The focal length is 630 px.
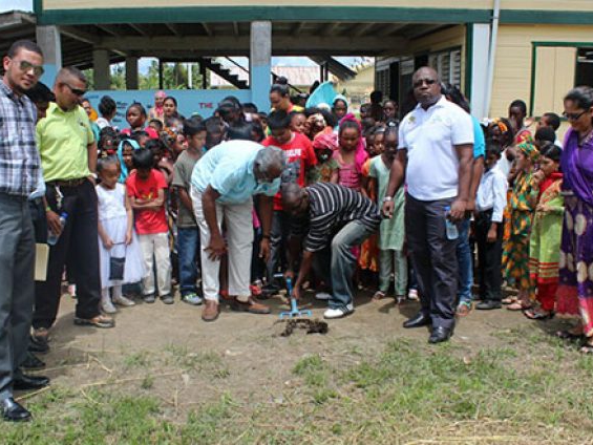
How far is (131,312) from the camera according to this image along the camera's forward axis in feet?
17.4

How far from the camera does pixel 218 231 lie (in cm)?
487

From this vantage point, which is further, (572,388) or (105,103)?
(105,103)

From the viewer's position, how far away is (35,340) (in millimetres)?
4255

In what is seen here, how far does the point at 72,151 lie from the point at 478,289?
3.81m

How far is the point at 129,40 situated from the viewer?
14.0 m

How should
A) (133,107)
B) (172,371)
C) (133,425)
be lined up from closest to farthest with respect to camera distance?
1. (133,425)
2. (172,371)
3. (133,107)

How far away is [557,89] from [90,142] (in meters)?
9.67

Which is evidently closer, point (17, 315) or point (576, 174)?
point (17, 315)

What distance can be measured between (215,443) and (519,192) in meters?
3.41

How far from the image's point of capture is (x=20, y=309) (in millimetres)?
3551

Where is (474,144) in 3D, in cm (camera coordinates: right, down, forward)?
(129, -57, 459)

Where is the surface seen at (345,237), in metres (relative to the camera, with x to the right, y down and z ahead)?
(0.39, 0.12, 5.06)

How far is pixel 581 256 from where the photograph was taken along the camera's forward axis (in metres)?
4.36

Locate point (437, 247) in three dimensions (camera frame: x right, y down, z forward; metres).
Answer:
(1.02, 0.18, 4.58)

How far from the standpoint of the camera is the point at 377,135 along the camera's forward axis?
18.4 ft

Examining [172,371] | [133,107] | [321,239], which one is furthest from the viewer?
[133,107]

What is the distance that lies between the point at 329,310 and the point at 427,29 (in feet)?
31.6

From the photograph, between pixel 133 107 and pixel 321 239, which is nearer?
pixel 321 239

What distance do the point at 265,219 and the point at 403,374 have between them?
6.42 ft

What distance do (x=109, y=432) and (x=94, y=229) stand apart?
189 centimetres

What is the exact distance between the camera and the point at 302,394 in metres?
3.69

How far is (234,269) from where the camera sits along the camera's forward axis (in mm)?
5169
